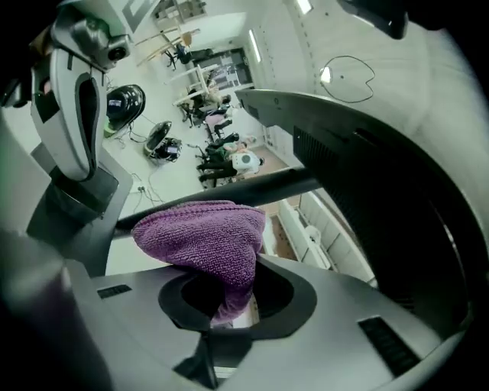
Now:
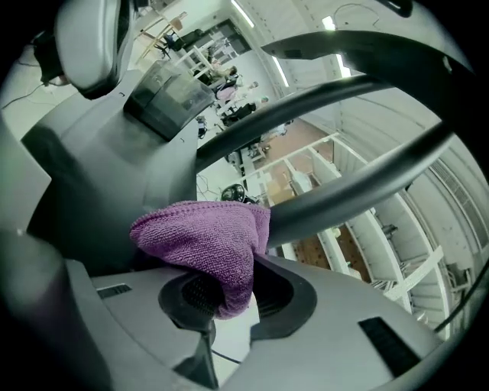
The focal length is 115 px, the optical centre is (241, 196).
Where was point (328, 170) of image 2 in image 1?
[291, 218]
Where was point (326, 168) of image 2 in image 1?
[290, 215]
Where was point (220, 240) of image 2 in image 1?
moved
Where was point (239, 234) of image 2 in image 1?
moved
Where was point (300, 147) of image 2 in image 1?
hidden
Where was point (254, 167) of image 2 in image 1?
hidden
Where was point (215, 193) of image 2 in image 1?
hidden
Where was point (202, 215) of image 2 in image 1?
moved
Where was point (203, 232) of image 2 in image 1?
moved
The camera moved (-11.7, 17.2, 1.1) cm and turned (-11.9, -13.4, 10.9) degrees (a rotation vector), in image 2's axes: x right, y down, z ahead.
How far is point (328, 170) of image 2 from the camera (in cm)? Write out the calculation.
In image 1: (291, 218)
Lens distortion: too large to triangulate
Depth ≈ 123.6 cm
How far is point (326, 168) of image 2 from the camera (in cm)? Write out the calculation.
In image 1: (290, 215)
Lens distortion: too large to triangulate
Depth ≈ 127.7 cm
